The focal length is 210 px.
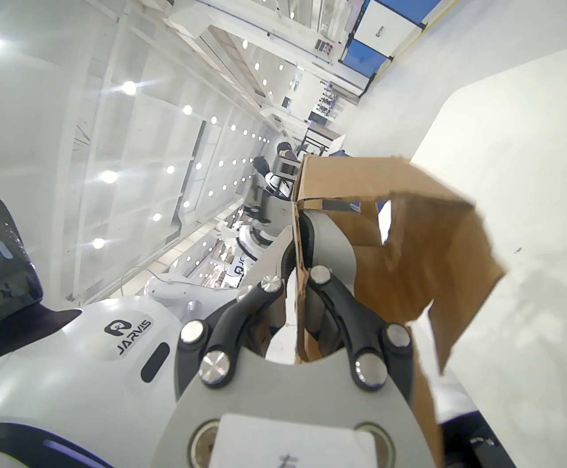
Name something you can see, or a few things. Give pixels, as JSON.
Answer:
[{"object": "carton", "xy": [412, 229]}]

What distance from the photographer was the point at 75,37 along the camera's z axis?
2330mm

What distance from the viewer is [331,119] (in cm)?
633.1

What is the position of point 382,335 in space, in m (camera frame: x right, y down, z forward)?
(0.031, 0.035, 0.068)

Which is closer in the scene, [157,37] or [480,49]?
[480,49]

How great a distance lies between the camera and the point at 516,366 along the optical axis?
0.246m

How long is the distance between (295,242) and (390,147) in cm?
324.4

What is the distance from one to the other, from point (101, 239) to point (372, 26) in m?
6.738

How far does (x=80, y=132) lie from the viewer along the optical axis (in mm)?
2865

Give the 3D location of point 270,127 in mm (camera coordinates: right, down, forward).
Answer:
(-571, -3342, 7261)

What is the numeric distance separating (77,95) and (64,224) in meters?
1.904

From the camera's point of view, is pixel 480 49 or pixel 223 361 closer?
pixel 223 361

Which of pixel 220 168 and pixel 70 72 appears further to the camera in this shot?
pixel 220 168

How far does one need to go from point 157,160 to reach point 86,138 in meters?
1.523

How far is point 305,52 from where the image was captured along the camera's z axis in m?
4.573

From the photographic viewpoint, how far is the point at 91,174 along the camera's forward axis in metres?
3.238

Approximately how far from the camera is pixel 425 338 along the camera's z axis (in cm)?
39.2

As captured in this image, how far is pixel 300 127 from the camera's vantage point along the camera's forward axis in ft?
22.012
